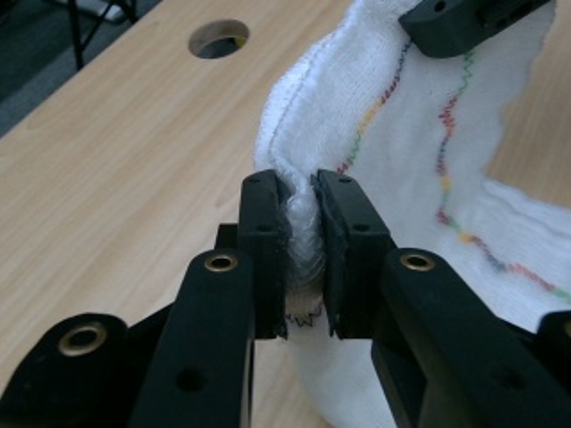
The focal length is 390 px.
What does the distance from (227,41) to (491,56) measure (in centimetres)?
22.9

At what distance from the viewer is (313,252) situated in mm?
93

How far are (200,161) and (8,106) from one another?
1508 millimetres

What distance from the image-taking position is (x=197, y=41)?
31.4 centimetres

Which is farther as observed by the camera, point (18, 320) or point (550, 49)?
point (550, 49)

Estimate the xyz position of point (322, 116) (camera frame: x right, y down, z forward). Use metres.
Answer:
(0.010, -0.026, 0.104)

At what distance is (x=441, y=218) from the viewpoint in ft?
0.60

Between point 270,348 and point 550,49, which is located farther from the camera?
point 550,49

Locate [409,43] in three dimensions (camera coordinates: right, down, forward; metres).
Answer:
(0.037, -0.051, 0.117)

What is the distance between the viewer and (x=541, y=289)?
0.18 meters

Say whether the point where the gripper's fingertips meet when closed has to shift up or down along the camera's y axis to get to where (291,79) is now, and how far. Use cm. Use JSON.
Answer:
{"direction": "up", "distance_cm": 3.6}

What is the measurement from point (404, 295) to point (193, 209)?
0.574 feet

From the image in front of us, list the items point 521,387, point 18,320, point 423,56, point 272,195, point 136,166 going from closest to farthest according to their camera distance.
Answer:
point 521,387, point 272,195, point 423,56, point 18,320, point 136,166

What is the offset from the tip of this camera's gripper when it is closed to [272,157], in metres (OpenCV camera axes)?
(-0.004, -0.010, -0.004)

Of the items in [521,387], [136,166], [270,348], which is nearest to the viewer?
[521,387]

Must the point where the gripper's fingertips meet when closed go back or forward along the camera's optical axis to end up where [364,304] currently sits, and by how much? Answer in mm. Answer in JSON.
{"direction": "back", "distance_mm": 25}

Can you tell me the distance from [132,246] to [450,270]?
18.4 cm

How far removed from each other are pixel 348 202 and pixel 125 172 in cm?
19.7

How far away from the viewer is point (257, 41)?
296 millimetres

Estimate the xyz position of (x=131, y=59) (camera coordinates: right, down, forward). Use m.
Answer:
(-0.124, -0.124, 0.305)

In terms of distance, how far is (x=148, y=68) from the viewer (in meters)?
0.30

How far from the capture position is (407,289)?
0.214 feet

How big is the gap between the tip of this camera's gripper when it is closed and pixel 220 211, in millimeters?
119

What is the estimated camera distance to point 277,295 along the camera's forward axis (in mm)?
81

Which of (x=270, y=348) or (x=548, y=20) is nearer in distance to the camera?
(x=548, y=20)

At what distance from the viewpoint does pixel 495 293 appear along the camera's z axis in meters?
0.18
